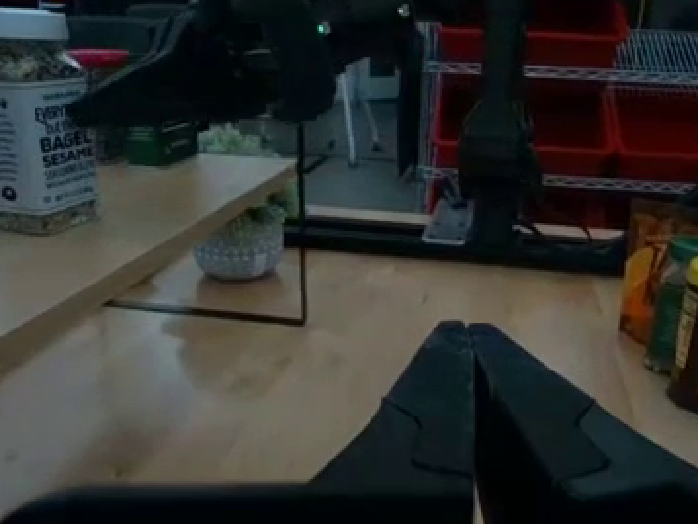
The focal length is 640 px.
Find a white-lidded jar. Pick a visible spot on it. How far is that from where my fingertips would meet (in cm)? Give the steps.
Where the fingertips would meet: at (473, 353), depth ≈ 11.0 cm
White-lidded jar: at (22, 79), depth ≈ 29.9 cm
Ahead = object depth − fingertip depth = 29.9 − 11.0 = 18.9 cm
Right of the fingertips ≈ -19.7 cm
Down from the fingertips ≈ -9.7 cm
Total distance = √(ahead² + right² + down²) = √(18.9² + (-19.7)² + (-9.7)²) = 29.0 cm
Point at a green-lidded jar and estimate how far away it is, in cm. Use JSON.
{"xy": [691, 247], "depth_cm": 47.5}
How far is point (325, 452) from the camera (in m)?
0.40
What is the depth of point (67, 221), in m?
0.33
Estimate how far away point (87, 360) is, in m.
0.49
